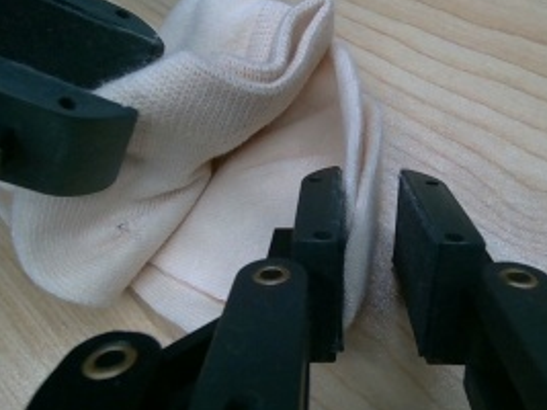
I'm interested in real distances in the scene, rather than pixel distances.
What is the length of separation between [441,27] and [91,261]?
12.5 cm

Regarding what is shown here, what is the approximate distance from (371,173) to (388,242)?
0.64 inches

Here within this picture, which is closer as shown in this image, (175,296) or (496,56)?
(175,296)

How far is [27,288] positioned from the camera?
128 millimetres

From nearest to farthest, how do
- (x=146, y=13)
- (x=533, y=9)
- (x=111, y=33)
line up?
(x=111, y=33), (x=533, y=9), (x=146, y=13)

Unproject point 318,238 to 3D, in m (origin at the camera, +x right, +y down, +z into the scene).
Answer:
(0.008, 0.005, 0.072)

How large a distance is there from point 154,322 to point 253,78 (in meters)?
0.06

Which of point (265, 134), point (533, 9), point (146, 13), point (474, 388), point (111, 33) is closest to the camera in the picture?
point (474, 388)

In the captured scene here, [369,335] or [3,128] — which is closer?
[3,128]

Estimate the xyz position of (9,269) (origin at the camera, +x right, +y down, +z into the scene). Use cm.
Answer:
(-7.1, 1.7, 13.2)

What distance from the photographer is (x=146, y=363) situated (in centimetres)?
5.3

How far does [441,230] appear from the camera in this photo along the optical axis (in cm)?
6.9

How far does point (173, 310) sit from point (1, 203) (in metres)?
0.05

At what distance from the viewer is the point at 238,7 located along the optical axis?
122mm

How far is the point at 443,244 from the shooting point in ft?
0.21

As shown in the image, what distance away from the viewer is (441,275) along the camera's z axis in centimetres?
6.7

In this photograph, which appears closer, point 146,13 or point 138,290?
point 138,290

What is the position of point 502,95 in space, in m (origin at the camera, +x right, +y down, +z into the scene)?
(0.068, -0.032, 0.123)

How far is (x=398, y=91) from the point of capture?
0.433ft

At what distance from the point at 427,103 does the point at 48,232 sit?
0.336 ft

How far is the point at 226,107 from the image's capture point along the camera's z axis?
94 millimetres

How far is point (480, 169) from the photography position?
0.11 meters

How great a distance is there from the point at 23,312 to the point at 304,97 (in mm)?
91
